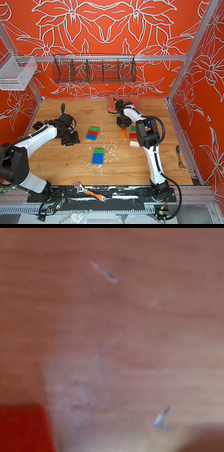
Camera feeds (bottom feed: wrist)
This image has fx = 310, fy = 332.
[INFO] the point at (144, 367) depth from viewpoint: 4 inches
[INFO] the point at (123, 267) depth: 3 inches
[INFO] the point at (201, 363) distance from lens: 4 inches
